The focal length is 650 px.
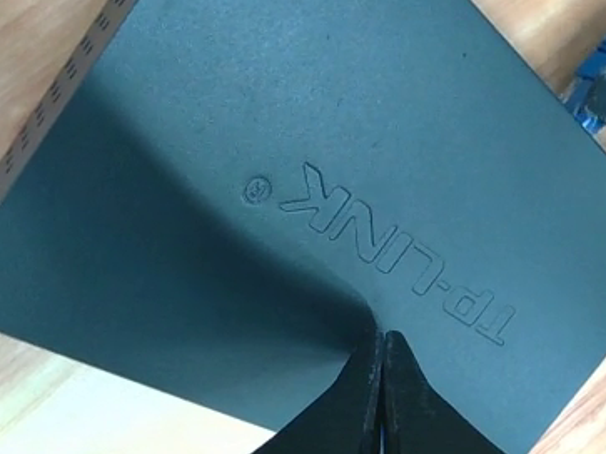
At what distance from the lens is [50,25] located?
0.411 ft

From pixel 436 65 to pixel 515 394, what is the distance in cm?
9.7

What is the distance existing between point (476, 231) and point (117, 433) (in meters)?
0.10

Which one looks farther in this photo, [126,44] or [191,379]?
[191,379]

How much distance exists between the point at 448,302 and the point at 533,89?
53 mm

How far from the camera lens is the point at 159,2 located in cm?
10.6

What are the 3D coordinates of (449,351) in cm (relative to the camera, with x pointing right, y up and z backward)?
(3.7, -3.1, -15.9)

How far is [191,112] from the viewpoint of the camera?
11.4 centimetres

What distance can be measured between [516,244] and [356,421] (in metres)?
0.08

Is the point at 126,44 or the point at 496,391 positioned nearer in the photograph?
the point at 126,44

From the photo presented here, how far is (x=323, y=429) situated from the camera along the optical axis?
0.09 metres

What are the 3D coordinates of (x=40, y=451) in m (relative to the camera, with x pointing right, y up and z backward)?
(-0.062, -0.053, -0.160)

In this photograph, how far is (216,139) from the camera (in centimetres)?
11.8

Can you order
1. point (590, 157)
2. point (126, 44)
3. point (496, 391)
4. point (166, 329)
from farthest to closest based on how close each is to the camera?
point (496, 391) → point (590, 157) → point (166, 329) → point (126, 44)

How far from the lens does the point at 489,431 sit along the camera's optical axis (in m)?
0.18

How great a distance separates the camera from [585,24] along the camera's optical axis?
16.3cm

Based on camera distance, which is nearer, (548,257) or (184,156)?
(184,156)

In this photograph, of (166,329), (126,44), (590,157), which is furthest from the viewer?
(590,157)

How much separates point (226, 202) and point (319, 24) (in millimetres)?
36

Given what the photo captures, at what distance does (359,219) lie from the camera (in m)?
0.14

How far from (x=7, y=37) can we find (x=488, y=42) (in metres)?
0.09

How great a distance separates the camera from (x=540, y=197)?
14.9cm

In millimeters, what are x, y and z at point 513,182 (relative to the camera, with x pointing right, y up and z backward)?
(48, 10, -145)
